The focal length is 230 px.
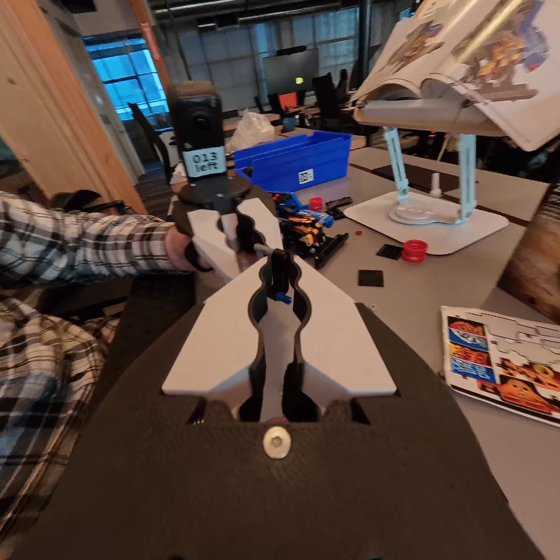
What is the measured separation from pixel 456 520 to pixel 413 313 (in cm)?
25.4

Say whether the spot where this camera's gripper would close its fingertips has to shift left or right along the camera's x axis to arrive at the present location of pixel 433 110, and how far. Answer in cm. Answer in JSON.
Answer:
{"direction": "right", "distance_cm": 17.9}

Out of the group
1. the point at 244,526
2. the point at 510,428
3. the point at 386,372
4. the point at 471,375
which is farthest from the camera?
the point at 471,375

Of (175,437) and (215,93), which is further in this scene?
(215,93)

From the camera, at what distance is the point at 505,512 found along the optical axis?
4.3 cm

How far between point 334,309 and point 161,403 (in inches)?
2.50

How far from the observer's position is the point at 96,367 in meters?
0.275

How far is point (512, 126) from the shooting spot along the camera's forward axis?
202mm

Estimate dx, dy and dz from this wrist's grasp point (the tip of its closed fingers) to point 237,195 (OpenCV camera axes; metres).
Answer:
(-0.042, -0.068, 0.078)

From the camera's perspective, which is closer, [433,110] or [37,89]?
[433,110]

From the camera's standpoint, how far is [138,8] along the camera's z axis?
3476mm

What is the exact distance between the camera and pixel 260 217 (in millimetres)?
205

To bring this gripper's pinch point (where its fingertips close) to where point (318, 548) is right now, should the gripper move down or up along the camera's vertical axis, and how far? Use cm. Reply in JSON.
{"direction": "down", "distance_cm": 5.7}

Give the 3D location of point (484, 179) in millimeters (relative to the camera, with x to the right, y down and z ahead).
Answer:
(444, -218, 509)

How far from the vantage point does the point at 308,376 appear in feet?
0.232

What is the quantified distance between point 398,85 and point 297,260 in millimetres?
352

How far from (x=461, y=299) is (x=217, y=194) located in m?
0.291

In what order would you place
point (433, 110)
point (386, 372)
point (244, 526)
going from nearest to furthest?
point (244, 526) → point (386, 372) → point (433, 110)

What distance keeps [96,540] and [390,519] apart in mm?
48

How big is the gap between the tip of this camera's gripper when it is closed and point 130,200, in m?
0.831

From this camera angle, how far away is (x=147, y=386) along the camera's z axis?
0.064 metres

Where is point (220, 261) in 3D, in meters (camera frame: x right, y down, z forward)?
(-0.043, -0.013, 0.169)

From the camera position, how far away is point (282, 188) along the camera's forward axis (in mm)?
630

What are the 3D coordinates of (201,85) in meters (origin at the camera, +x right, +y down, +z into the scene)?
(-0.064, -0.159, 0.192)

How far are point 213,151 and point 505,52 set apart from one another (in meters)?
0.276

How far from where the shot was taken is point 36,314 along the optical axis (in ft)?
0.921
